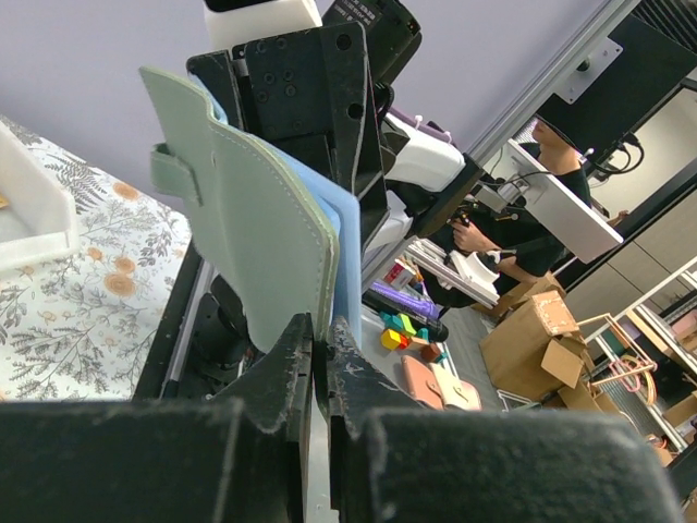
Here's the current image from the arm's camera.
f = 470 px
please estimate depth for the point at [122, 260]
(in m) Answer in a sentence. The point at [122, 260] sits about 0.62 m away.
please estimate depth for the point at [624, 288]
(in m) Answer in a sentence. The point at [624, 288] sits about 4.39 m away.
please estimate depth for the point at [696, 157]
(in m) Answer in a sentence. The point at [696, 157] sits about 4.22 m away.
